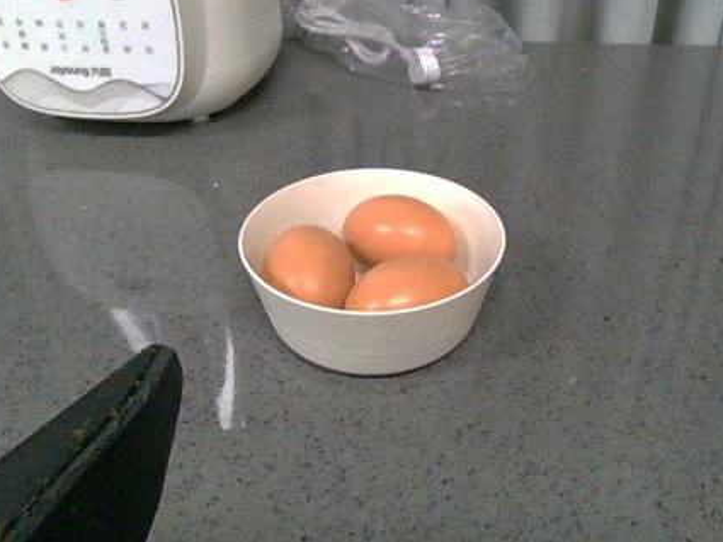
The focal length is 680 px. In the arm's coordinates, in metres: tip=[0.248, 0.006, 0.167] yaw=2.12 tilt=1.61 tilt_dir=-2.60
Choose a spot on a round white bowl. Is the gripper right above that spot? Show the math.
Round white bowl: pixel (371, 327)
Where the gripper would land: below the picture
Offset right in the picture ≈ -0.017 m
Offset up in the picture ≈ 0.132 m
Picture right, in the arm's axes = (cos(yaw), sin(yaw)) = (cos(2.12), sin(2.12)) = (-0.522, 0.853)
Picture up, in the arm's axes = (-sin(yaw), cos(yaw)) = (-0.853, -0.522)
Move = offset right × picture right + offset up × picture up = -0.017 × (-0.522, 0.853) + 0.132 × (-0.853, -0.522) = (-0.104, -0.083) m
New position = tip + move = (0.248, 0.006) + (-0.104, -0.083) = (0.144, -0.077) m
Distance to move = √((-0.104)² + (-0.083)²) = 0.133 m
Lined up (within 0.02 m)? 0.133 ≥ 0.02, so no
